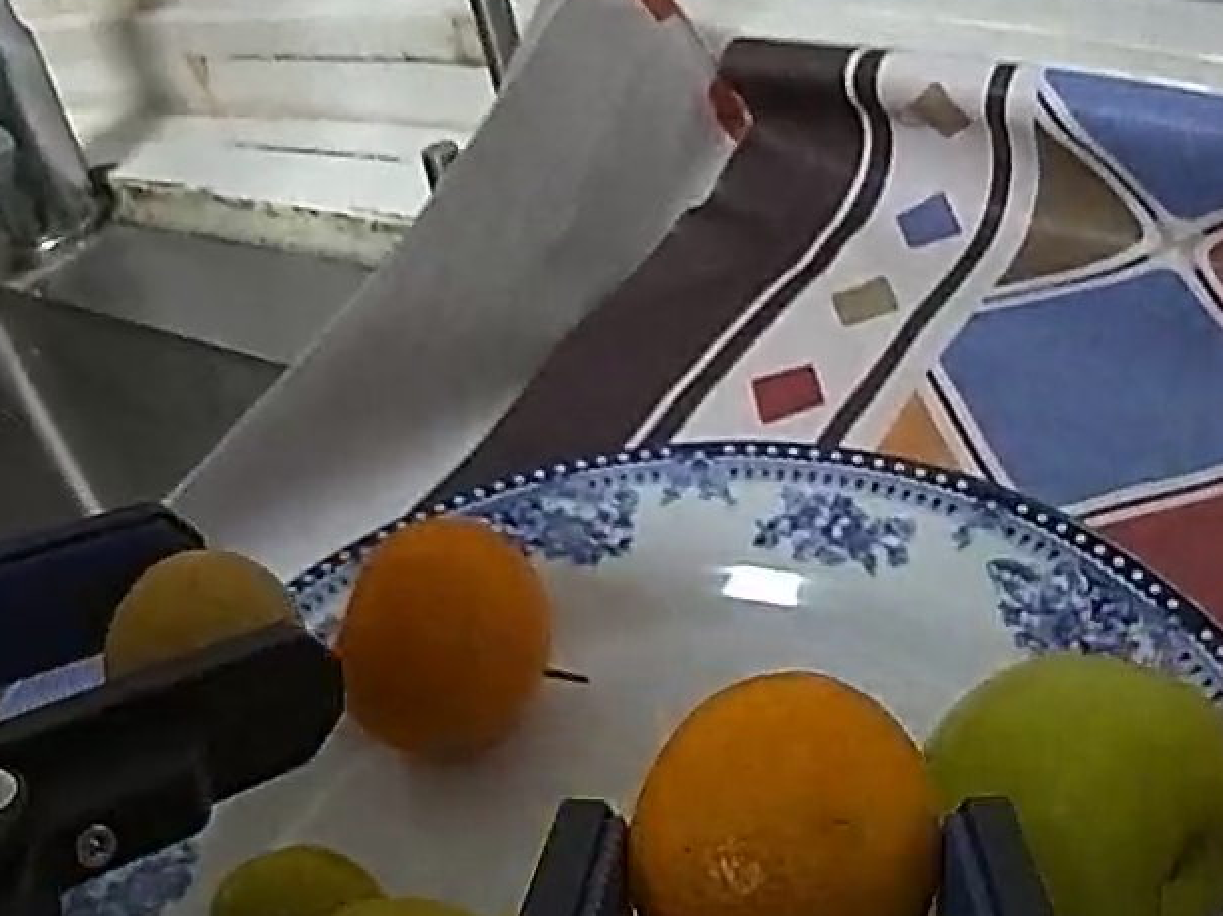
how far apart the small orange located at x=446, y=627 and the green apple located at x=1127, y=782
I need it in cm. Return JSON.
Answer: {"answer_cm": 11.0}
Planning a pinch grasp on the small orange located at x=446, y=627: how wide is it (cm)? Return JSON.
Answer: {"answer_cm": 3.5}
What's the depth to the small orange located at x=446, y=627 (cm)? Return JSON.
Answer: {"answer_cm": 19.6}
